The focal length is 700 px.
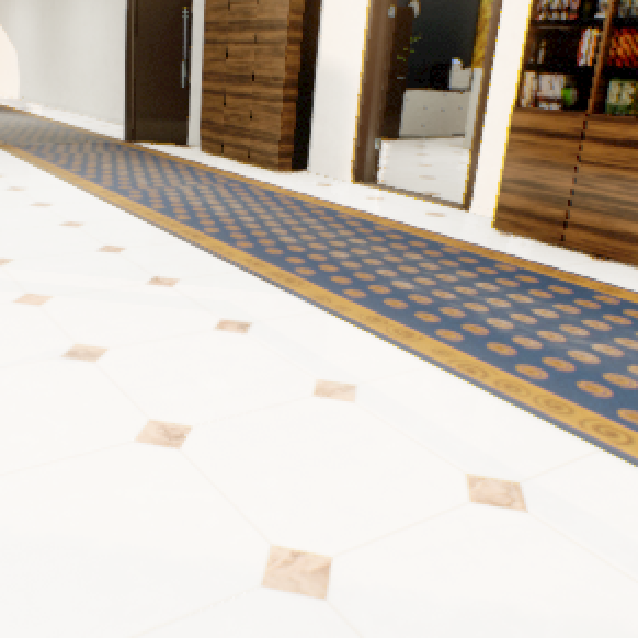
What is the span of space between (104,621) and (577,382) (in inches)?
87.3

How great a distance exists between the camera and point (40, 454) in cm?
215

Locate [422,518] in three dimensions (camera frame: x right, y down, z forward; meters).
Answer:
(0.27, 0.56, 2.12)

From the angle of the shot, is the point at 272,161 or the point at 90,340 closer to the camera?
the point at 90,340

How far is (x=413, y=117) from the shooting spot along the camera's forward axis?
1216 centimetres

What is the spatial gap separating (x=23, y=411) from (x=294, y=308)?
1.63 m

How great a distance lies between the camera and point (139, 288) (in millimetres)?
3742

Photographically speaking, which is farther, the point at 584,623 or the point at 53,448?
the point at 53,448

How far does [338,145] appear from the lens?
25.1 feet

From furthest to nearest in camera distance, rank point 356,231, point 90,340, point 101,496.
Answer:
point 356,231
point 90,340
point 101,496

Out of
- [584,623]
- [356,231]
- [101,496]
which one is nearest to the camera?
[584,623]

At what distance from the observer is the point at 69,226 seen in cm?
486

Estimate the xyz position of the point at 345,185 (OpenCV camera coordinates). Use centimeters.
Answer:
(21, -142, 738)

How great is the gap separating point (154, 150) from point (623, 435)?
750 centimetres

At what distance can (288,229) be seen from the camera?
17.4ft

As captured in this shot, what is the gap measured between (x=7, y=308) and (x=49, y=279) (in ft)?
1.61

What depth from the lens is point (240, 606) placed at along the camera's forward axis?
5.56 ft

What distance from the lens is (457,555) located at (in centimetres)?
199

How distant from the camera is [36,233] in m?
4.62

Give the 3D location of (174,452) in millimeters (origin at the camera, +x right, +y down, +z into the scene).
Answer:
(-486, 429, 2265)

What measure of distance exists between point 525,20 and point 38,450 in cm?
519

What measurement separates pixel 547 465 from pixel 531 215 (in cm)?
340

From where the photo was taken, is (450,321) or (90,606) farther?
(450,321)
